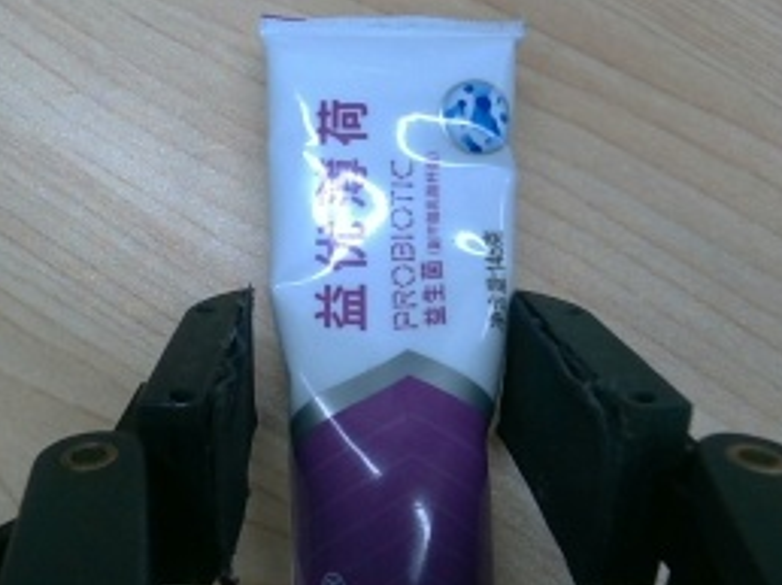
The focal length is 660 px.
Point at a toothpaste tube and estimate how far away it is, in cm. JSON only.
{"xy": [389, 86], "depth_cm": 10.6}
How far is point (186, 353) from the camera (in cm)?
7.9
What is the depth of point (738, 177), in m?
0.124
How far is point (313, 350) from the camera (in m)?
0.084
